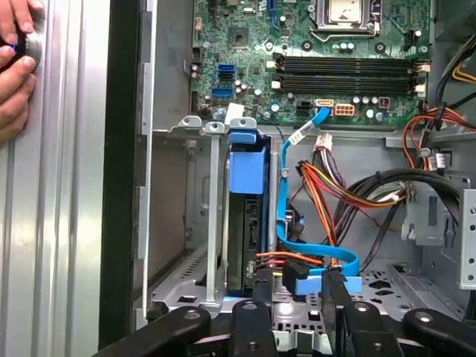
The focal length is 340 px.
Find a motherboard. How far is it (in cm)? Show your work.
Location: (307, 27)
Endpoints: (194, 27), (429, 35)
Apparent size = sqrt((429 - 194)**2 + (35 - 27)**2) = 235 px
True size ~ 24.5 cm
Distance from the camera = focal length * true size / apparent size = 340 * 24.5 / 235 = 35.4 cm
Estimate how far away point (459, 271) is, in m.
0.209
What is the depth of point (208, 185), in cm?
37.8
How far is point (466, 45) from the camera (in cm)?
33.6
